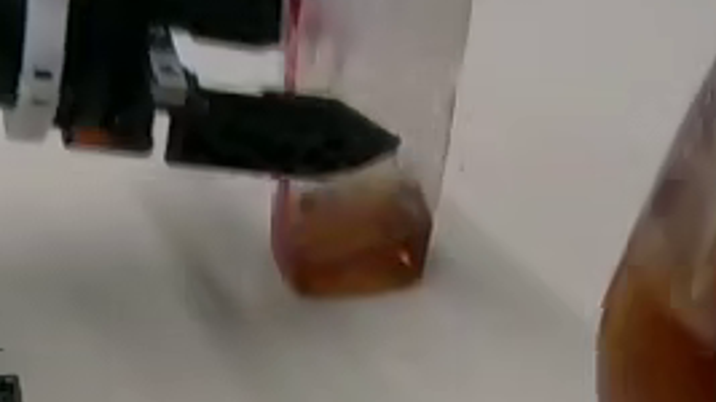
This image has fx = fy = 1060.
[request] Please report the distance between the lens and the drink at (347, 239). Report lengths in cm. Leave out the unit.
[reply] 37.6
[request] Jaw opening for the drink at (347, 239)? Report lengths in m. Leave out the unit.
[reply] 0.057
